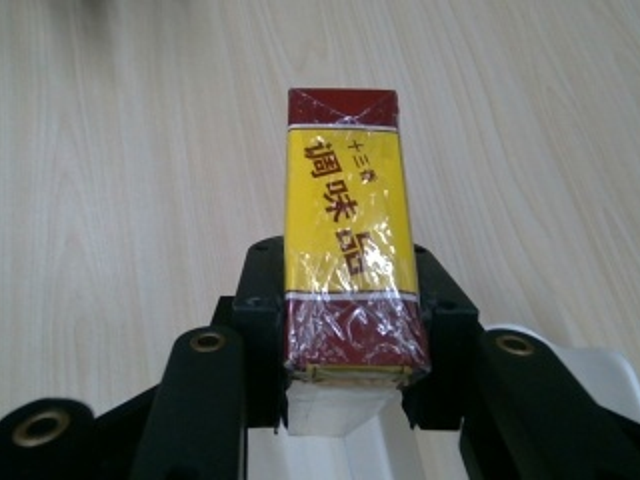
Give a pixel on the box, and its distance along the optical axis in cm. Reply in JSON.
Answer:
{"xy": [351, 241], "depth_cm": 7.9}

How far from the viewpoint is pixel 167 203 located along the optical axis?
0.901ft

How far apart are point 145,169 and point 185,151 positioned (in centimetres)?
2.9

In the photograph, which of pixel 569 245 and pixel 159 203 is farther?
pixel 569 245

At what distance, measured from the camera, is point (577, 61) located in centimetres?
34.3

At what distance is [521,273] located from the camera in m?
0.289

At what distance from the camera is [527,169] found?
311 mm

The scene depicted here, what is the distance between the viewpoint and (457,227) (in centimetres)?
29.3

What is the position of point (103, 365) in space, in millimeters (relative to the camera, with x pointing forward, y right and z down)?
(242, -126, 72)

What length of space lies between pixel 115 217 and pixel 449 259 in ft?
0.707

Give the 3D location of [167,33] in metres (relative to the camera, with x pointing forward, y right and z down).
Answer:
(0.312, -0.113, -0.153)

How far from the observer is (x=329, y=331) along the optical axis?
72 mm

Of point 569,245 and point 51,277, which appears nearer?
point 51,277

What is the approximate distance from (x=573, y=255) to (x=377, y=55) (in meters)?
0.195

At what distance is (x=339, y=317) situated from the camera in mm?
73

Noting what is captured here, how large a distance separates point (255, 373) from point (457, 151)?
0.269 m

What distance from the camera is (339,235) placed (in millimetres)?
79

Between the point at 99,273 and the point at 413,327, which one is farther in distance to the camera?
the point at 99,273

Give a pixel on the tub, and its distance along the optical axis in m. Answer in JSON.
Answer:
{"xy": [599, 371], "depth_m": 0.263}
